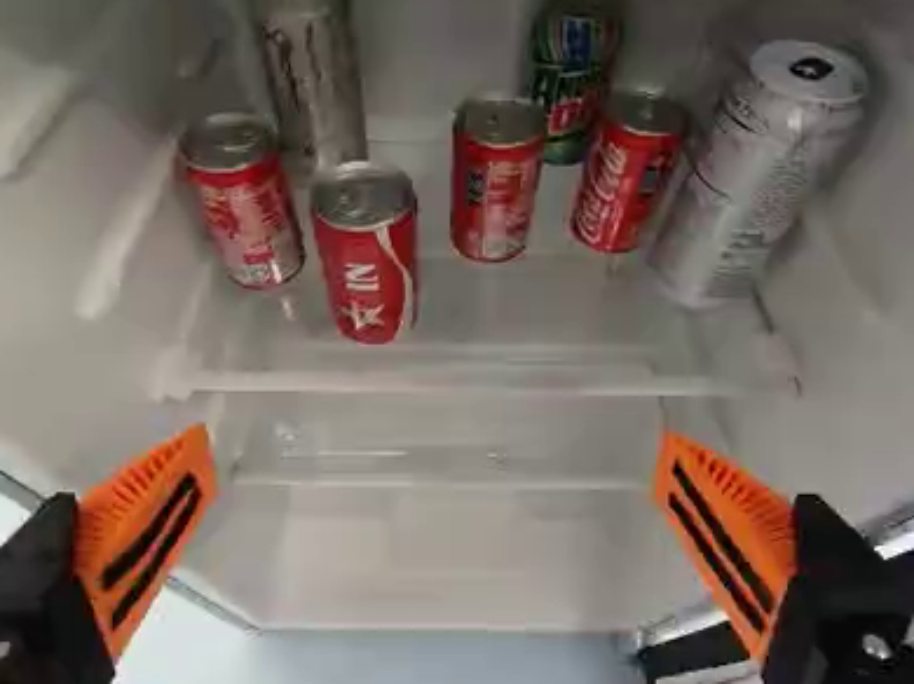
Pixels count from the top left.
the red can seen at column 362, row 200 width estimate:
52 millimetres
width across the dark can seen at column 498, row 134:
53 millimetres
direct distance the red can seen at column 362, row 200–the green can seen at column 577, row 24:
212 millimetres
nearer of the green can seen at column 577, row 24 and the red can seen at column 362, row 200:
The red can
